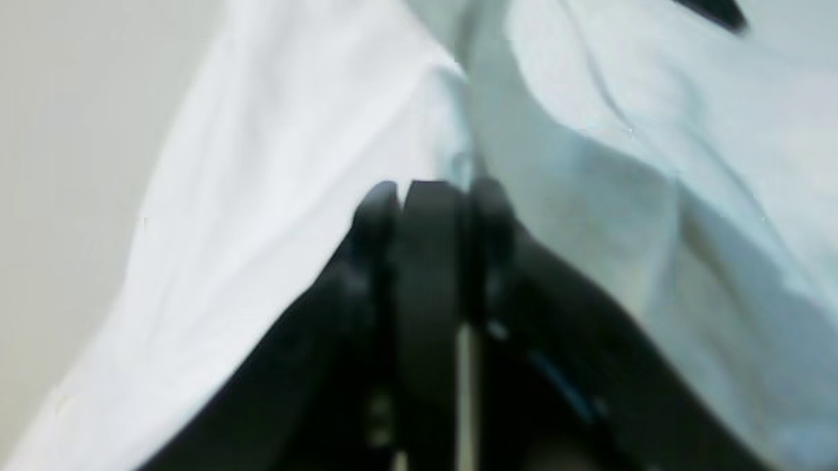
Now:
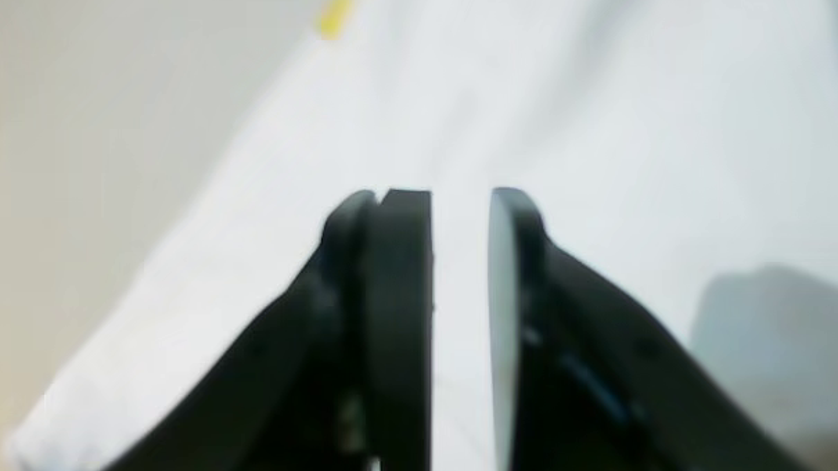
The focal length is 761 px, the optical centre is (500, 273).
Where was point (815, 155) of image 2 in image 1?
hidden
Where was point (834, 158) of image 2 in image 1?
hidden
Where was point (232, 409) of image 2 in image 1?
on the gripper
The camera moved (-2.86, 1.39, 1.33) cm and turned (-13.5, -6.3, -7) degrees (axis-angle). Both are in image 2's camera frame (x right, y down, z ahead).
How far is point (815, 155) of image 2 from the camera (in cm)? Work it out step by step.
In image 1: hidden, so can't triangulate
Estimated depth: about 18.7 cm
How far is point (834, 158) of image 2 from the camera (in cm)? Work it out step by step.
In image 1: hidden, so can't triangulate
Estimated depth: about 18.4 cm
